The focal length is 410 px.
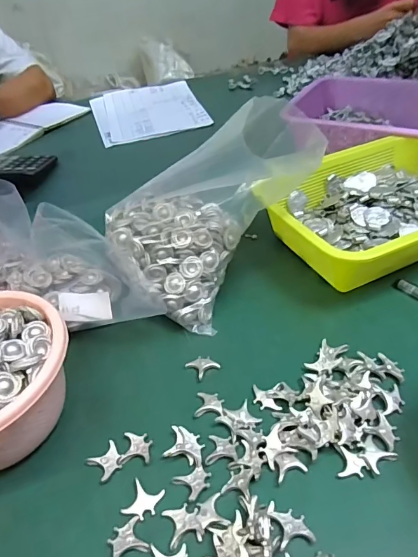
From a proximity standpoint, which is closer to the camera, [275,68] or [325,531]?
[325,531]

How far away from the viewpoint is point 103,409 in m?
0.364

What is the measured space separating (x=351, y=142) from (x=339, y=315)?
359 millimetres

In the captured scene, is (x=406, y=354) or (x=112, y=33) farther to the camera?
(x=112, y=33)

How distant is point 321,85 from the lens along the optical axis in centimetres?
72.6

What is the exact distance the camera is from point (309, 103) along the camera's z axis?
2.392 ft

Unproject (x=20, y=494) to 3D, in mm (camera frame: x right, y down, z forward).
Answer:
(-146, 167, 320)

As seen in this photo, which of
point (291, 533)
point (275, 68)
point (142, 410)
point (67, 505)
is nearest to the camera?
point (291, 533)

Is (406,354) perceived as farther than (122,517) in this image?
Yes

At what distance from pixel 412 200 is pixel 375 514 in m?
0.346

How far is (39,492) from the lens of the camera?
0.318 m

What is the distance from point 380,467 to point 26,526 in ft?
0.855

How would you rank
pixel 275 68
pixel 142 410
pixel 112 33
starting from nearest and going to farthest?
1. pixel 142 410
2. pixel 275 68
3. pixel 112 33

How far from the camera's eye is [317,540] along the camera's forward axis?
0.272m

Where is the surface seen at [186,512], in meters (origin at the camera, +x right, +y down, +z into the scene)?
(-0.016, 0.165, 0.291)

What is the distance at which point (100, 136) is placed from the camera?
82.5 cm

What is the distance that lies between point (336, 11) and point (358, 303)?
1.016 m

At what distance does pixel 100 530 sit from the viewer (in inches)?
11.33

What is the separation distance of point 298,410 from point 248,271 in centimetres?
19.1

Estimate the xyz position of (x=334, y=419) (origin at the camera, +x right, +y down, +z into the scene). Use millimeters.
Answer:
(94, 106, 311)

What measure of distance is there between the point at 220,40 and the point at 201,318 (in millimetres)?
1829

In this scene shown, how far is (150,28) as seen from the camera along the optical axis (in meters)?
1.796

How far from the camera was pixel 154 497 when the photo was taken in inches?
11.88
